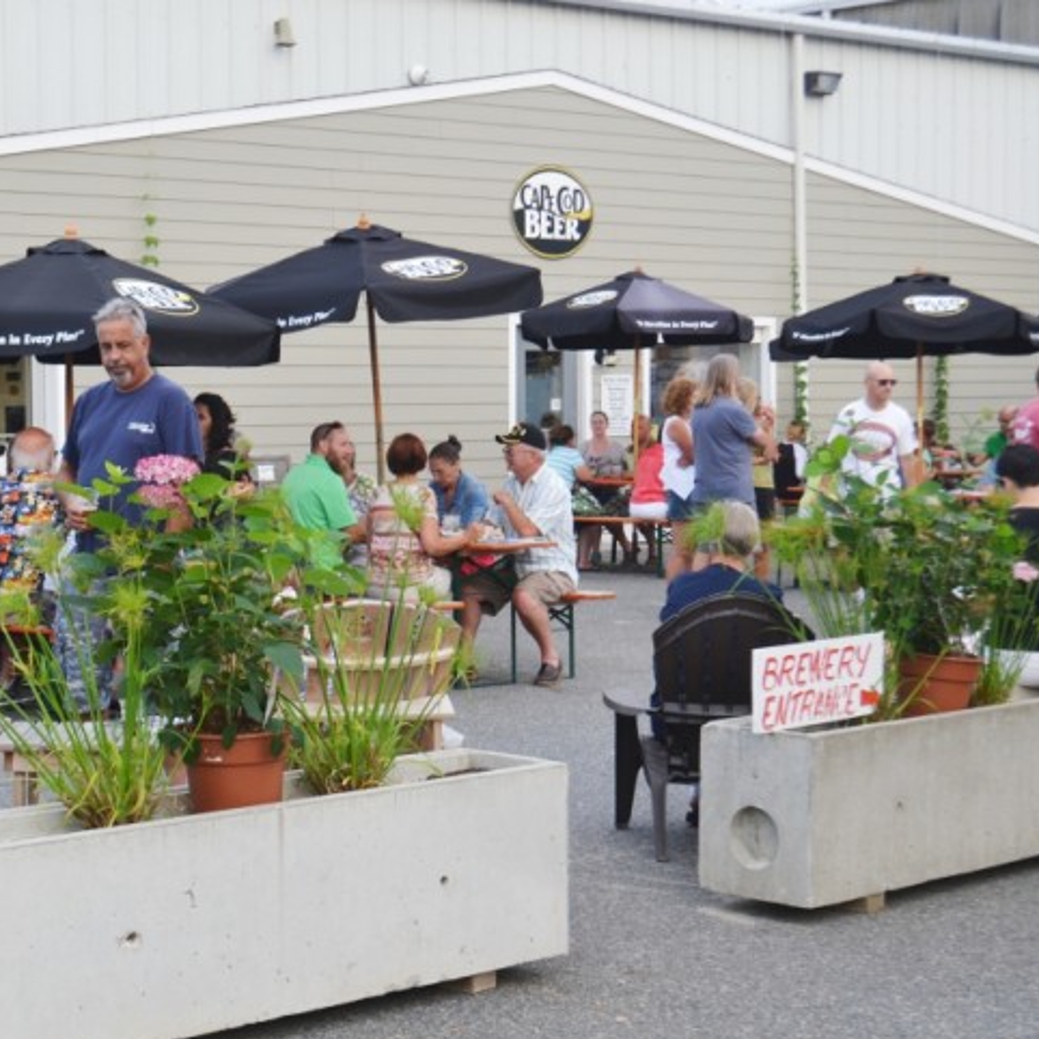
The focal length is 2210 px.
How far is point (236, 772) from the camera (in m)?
5.293
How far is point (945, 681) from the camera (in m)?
6.871
